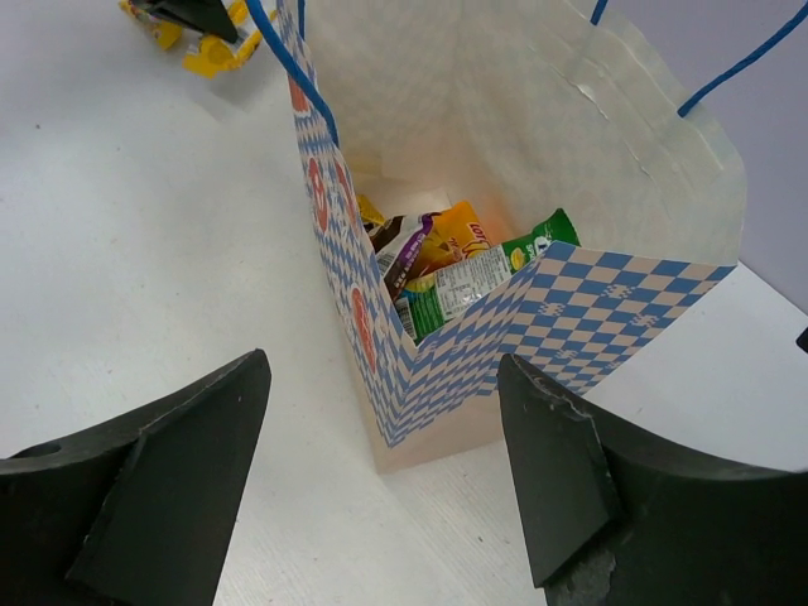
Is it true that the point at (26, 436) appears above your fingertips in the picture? No.
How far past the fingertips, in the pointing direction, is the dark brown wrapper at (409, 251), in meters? 0.22 meters.
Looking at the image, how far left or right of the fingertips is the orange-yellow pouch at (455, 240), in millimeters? Right 50 millimeters.
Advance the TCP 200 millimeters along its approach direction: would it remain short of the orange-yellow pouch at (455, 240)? Yes.
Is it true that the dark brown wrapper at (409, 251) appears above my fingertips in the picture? Yes.
